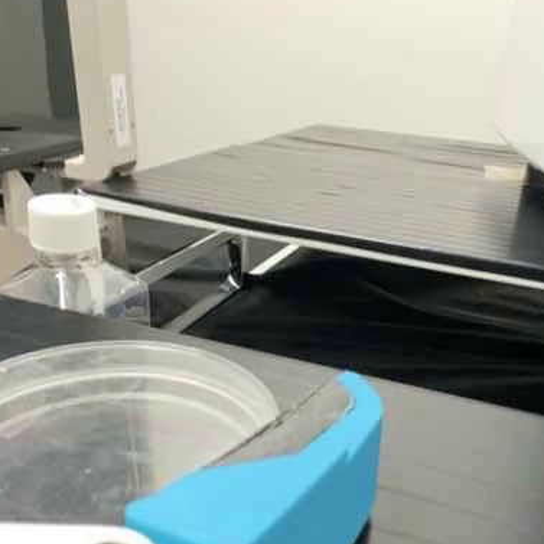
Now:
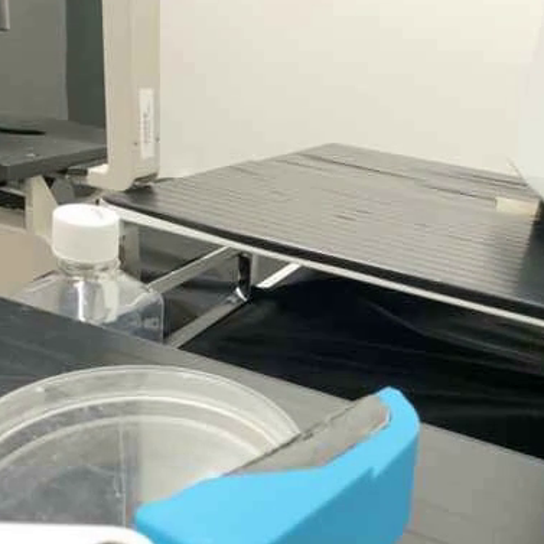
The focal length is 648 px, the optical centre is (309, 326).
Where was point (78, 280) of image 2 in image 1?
[59, 271]
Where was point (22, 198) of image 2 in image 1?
[0, 195]
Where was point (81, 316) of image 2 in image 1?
[62, 306]
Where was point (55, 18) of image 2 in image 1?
[31, 17]
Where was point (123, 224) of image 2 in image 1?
[102, 213]
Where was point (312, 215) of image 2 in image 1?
[295, 193]
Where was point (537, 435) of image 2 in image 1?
[538, 401]
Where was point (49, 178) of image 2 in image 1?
[28, 173]
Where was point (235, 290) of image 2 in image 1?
[227, 278]
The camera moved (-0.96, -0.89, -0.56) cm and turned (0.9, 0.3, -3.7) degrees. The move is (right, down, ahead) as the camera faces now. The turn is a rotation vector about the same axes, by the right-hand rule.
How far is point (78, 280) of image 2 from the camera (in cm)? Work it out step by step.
Match in image 1: (59, 271)
Lens distortion: small
With the camera's turn undone = (59, 271) rotated by (-0.9, -0.3, 3.7) degrees = (59, 265)
Disparity in x = 59 - 78 = -19 px
Pixels from centre = 59 - 309 = -250 px
Depth = (focal length * move right - pixels from centre * move ahead) / disparity = (648 * (-0.96) - (-250) * (-0.56)) / (-19) = (-622.08 - 140) / (-19) = -762.08 / (-19) = 40.1 cm
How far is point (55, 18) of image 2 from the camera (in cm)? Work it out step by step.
Match in image 1: (31, 17)
Lens distortion: small
With the camera's turn undone = (31, 17) rotated by (-0.9, -0.3, 3.7) degrees = (49, 11)
Disparity in y = 11 - 18 = -7 px, too small to triangulate
Depth ~ 123.5 cm
